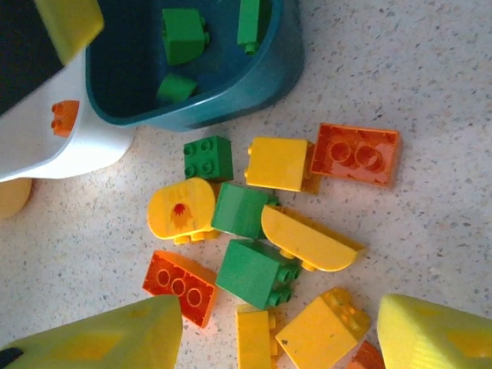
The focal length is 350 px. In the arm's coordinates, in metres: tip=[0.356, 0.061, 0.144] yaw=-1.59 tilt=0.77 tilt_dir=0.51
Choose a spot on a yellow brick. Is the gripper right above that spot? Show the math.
Yellow brick: pixel (329, 327)
Spot straight below the gripper: (374, 274)
Gap right in the image: about -0.019 m
Gap up in the image: about -0.025 m
Image right, in the arm's axes = (cos(yaw), sin(yaw)) = (cos(-1.59), sin(-1.59)) = (-0.019, -1.000)
Image up, in the arm's axes = (-sin(yaw), cos(yaw)) = (1.000, -0.019)
Move = gap right * image right + gap up * image up = -0.019 * (-0.019, -1.000) + (-0.025) * (1.000, -0.019) = (-0.025, 0.019) m
New position = tip + move = (0.356, 0.061) + (-0.025, 0.019) = (0.331, 0.080) m
Distance to move = sqrt((-0.025)^2 + 0.019^2) = 0.031 m
Lined up (within 0.02 m)? 0.031 >= 0.02, so no
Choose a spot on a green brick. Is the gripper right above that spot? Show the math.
Green brick: pixel (256, 274)
Spot straight below the gripper: (374, 274)
Gap right in the image: about -0.064 m
Gap up in the image: about 0.002 m
Image right, in the arm's axes = (cos(yaw), sin(yaw)) = (cos(-1.59), sin(-1.59)) = (-0.019, -1.000)
Image up, in the arm's axes = (-sin(yaw), cos(yaw)) = (1.000, -0.019)
Move = gap right * image right + gap up * image up = -0.064 * (-0.019, -1.000) + 0.002 * (1.000, -0.019) = (0.003, 0.064) m
New position = tip + move = (0.356, 0.061) + (0.003, 0.064) = (0.359, 0.125) m
Distance to move = sqrt(0.003^2 + 0.064^2) = 0.064 m
Lined up (within 0.02 m)? 0.064 >= 0.02, so no
